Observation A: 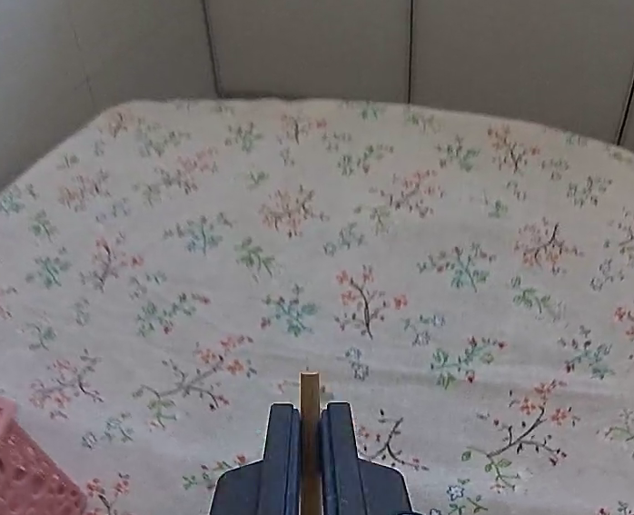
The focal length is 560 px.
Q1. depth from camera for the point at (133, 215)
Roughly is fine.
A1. ~459 mm.

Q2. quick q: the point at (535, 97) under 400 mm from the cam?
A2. No.

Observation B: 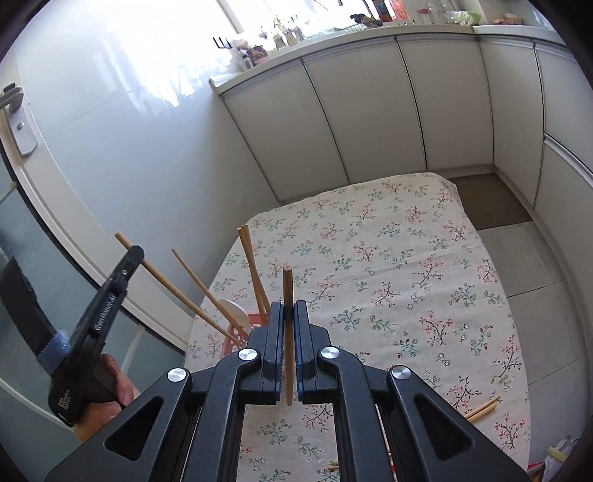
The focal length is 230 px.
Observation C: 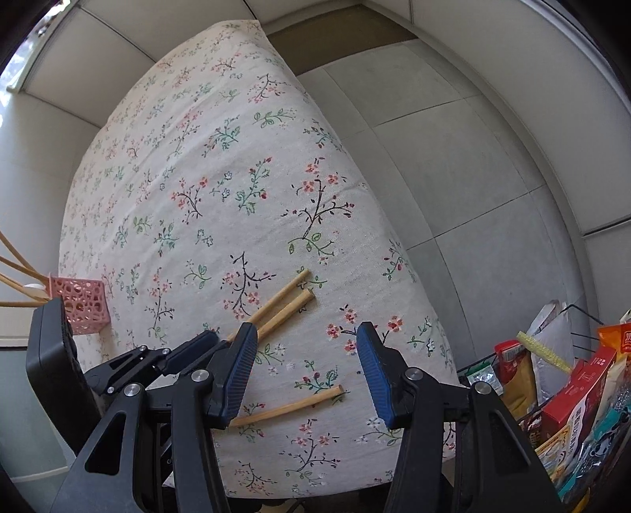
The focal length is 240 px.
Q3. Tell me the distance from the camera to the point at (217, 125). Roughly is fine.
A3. ~227 mm.

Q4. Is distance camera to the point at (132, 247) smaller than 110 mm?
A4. No.

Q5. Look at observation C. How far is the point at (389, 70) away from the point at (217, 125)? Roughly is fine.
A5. ~595 mm.

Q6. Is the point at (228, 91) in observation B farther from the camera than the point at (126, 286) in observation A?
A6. Yes.

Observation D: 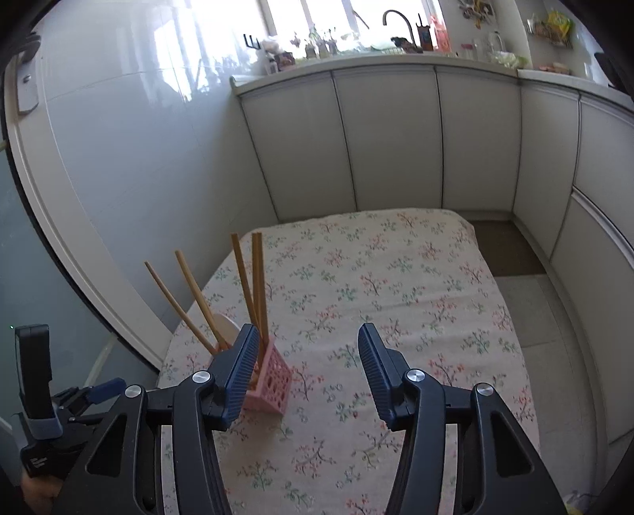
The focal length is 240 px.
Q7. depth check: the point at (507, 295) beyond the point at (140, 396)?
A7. Yes.

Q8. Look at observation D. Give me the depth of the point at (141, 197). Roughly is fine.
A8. ~473 mm.

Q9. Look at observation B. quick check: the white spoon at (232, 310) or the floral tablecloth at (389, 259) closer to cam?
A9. The white spoon.

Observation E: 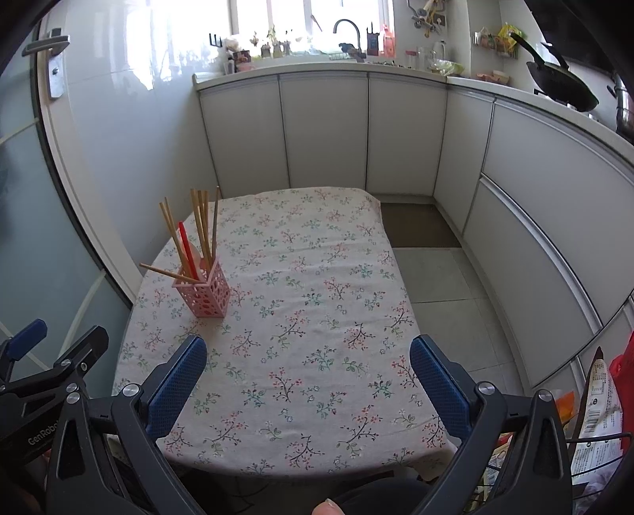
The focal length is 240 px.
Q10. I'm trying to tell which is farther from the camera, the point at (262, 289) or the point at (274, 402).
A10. The point at (262, 289).

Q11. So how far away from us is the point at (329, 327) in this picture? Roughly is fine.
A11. ~431 mm.

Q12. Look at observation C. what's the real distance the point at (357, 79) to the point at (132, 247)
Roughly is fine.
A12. ~681 mm.

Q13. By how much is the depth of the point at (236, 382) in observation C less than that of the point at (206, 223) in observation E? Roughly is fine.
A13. 328 mm.

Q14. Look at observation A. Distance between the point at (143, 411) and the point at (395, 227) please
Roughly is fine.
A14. ~230 mm.

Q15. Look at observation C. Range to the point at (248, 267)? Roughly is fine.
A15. ~200 mm.

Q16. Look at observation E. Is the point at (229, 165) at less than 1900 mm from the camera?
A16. Yes.

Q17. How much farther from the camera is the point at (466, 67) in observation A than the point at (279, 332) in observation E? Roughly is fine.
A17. 495 mm.

